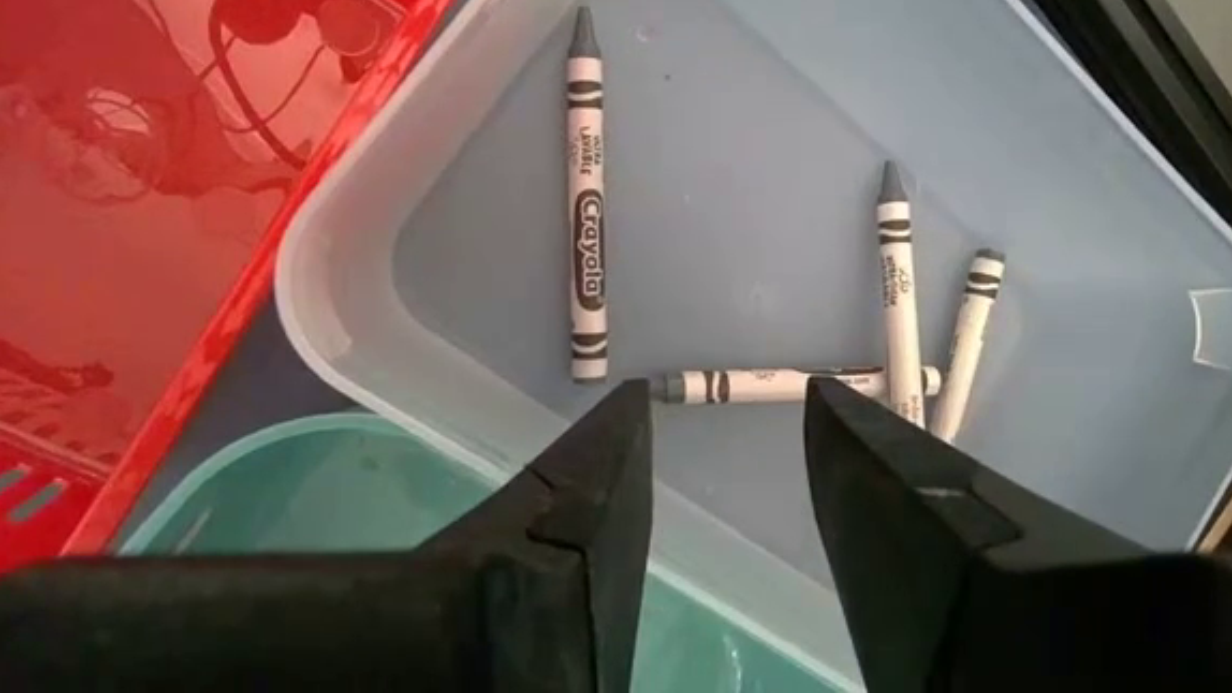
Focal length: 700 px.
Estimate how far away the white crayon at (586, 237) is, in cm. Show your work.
True span ~ 8.9 cm
Edge pixels: (583, 7), (589, 380)
Span in pixels = sqrt((589 - 583)**2 + (380 - 7)**2) = 373 px
Distance from the camera = focal length * true span / span in pixels = 700 * 8.9 / 373 = 16.7 cm
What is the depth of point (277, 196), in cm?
15.3
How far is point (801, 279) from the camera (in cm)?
19.0
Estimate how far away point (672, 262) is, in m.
0.180
